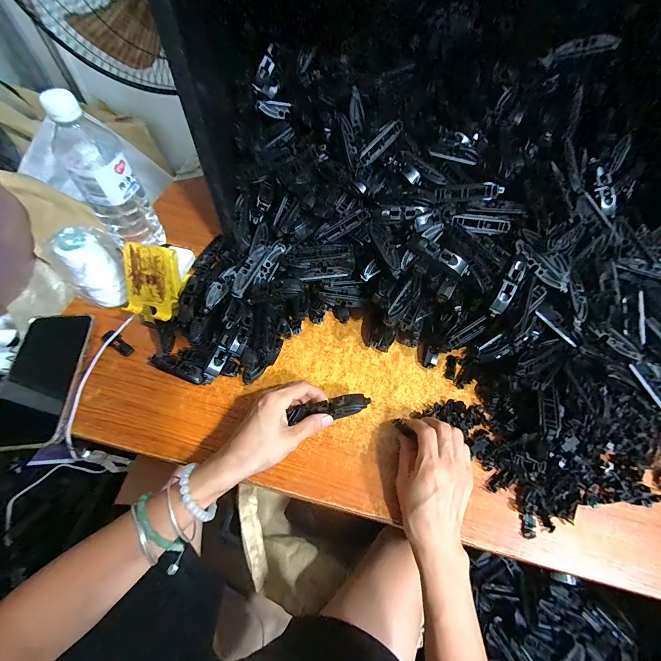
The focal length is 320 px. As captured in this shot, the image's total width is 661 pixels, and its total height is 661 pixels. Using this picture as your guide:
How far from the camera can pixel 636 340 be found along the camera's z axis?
36.2 centimetres

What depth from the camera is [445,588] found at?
27.9 cm

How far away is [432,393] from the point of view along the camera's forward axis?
40.5 centimetres

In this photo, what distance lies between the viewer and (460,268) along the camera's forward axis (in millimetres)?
377

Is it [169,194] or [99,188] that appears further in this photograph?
[169,194]

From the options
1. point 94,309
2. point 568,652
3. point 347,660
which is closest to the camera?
point 347,660

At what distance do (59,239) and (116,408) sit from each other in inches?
8.12

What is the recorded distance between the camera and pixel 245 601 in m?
0.746

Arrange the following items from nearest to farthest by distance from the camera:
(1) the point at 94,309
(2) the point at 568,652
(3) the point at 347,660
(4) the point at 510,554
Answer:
(4) the point at 510,554 → (3) the point at 347,660 → (1) the point at 94,309 → (2) the point at 568,652

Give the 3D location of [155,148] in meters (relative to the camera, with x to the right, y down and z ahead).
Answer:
(-0.632, -0.657, 1.143)

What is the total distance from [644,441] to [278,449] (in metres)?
0.419

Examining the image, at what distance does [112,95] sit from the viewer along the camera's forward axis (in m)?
1.183

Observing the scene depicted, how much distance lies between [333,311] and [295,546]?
1.399 feet

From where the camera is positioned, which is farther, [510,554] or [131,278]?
[131,278]

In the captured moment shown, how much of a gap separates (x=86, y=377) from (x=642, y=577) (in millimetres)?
629

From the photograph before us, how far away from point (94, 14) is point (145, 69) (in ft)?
0.306

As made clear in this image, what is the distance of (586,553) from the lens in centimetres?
31.8

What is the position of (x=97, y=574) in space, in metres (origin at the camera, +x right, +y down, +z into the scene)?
(-0.195, 0.204, 0.265)

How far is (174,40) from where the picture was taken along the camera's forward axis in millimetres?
281

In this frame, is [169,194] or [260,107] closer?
[260,107]

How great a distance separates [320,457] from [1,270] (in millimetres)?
638

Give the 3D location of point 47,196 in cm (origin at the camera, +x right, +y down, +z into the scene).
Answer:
(-50.5, -24.0, 56.3)

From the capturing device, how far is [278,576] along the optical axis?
1.665 feet
